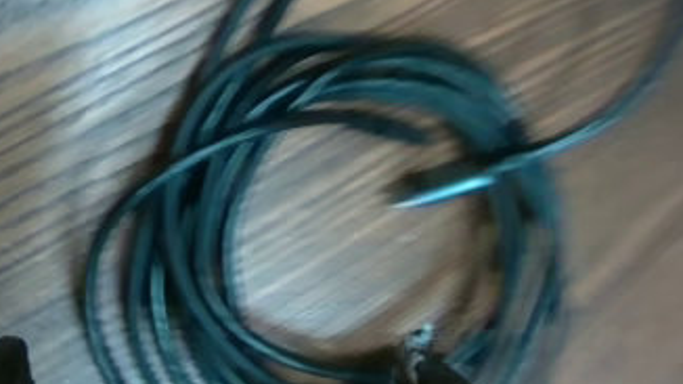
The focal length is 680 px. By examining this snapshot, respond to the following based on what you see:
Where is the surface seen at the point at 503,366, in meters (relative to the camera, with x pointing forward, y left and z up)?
(0.257, -0.055, -0.060)

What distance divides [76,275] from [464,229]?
12.7 cm

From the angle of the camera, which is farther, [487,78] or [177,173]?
[487,78]

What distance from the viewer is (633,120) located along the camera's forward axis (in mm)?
266

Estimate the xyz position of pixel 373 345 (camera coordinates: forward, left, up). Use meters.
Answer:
(0.231, -0.009, -0.049)

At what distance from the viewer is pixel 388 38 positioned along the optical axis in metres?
0.21

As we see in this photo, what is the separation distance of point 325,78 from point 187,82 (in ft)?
0.14

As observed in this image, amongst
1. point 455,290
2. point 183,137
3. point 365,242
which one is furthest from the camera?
point 455,290

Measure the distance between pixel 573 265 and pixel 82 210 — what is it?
0.18 metres

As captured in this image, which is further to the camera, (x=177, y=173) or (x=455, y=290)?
(x=455, y=290)

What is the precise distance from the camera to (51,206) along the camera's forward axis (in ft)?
0.57

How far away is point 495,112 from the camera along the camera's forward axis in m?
0.23

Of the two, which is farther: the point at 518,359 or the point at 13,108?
the point at 518,359

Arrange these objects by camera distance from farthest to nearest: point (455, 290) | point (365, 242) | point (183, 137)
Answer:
point (455, 290)
point (365, 242)
point (183, 137)

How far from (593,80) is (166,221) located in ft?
0.52

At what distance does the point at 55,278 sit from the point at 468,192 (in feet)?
0.44

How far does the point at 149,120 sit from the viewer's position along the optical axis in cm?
18.2

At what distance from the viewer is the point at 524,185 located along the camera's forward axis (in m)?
0.24

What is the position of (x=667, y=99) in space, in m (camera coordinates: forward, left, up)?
(0.272, -0.118, 0.035)

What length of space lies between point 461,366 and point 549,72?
10.5cm

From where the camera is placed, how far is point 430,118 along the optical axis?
0.23m

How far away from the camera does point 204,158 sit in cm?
18.6

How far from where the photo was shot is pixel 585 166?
10.20 inches
